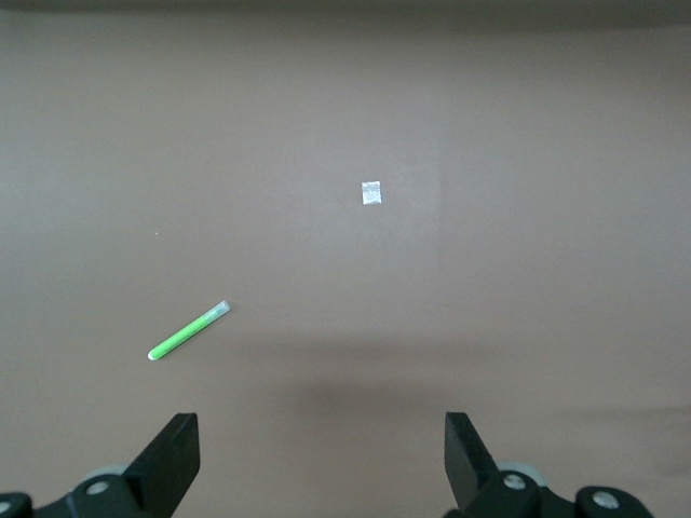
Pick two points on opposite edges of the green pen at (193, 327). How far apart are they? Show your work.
Real size ≈ 13.4 cm
Edges: (149, 358), (228, 304)
Apparent size = sqrt((228 - 149)^2 + (358 - 304)^2) = 96 px
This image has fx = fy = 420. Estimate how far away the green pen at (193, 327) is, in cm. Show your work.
Depth = focal length * real size / apparent size = 420 * 13.4 / 96 = 58.6 cm
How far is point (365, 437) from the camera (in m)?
0.564
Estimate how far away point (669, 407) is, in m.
0.542
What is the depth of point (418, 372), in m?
0.556
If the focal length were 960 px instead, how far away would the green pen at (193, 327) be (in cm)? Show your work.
Depth = focal length * real size / apparent size = 960 * 13.4 / 96 = 134.0 cm
